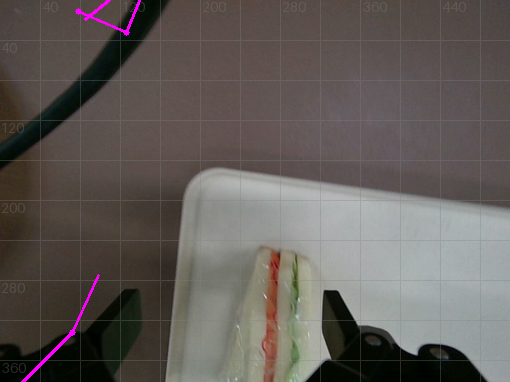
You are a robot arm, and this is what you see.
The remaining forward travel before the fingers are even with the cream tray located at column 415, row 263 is 10.4 centimeters.
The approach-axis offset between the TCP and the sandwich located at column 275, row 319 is 7.1 centimeters.
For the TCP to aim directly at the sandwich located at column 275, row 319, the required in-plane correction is 2.7 centimeters to the right and 5.9 centimeters down.
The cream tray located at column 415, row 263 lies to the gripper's right.
